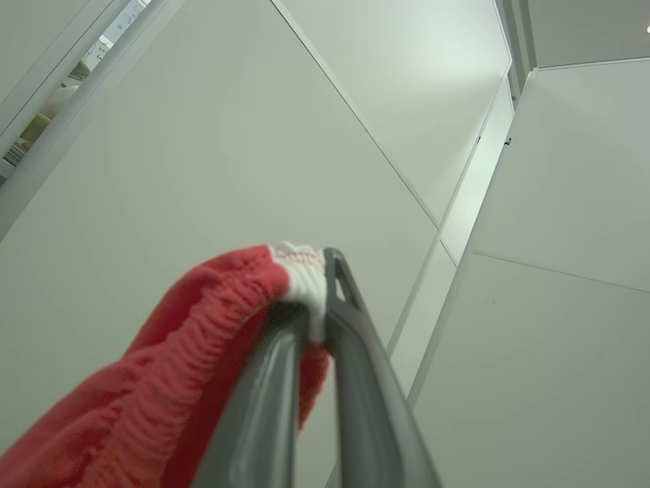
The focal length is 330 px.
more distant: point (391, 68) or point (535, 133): Point (535, 133).
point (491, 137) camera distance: 129.0 cm.
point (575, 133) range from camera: 97.5 cm.
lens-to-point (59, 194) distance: 43.1 cm.
